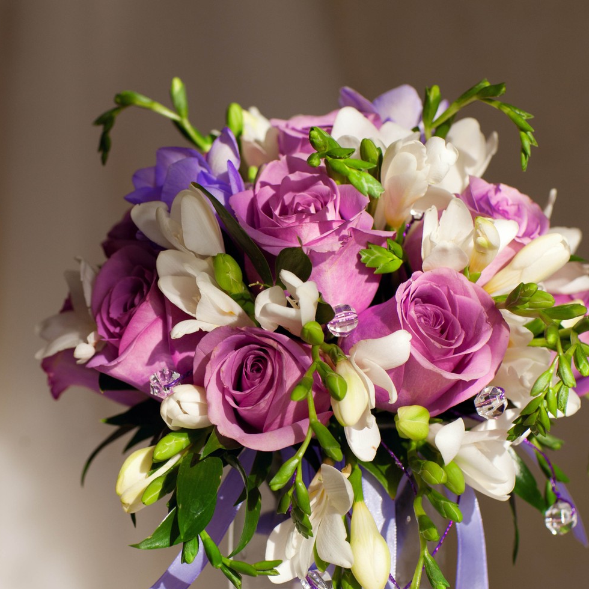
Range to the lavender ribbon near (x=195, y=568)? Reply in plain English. It's roughly 515 mm from the lens.
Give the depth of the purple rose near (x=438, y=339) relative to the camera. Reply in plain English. Looks like 480 mm.
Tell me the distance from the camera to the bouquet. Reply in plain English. 474 mm, roughly.
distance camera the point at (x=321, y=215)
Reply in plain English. Maybe 501 mm.
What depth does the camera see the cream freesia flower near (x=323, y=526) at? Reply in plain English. Estimated at 474 mm.
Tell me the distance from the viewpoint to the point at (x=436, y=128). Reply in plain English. 574 mm or so.
